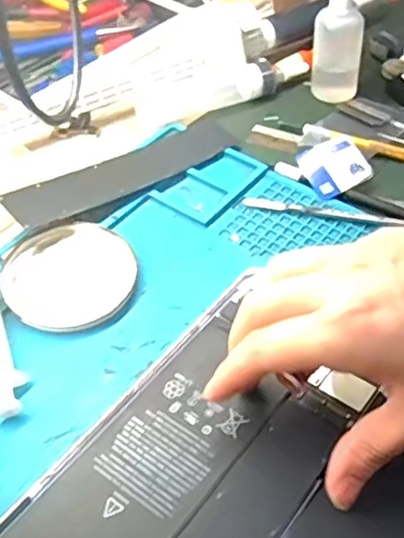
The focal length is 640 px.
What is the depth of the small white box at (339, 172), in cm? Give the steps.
Edge pixels: (306, 180), (361, 152)
Real size ≈ 4.2 cm
Size in pixels = √((361 - 306)² + (180 - 152)²) = 62 px
Distance from the camera = focal length · real size / size in pixels = 640 · 4.2 / 62 = 43.4 cm
